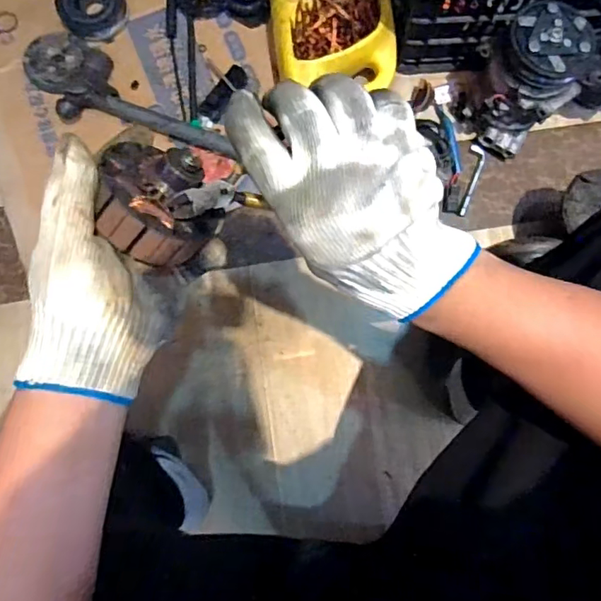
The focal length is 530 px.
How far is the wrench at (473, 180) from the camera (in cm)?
84.4
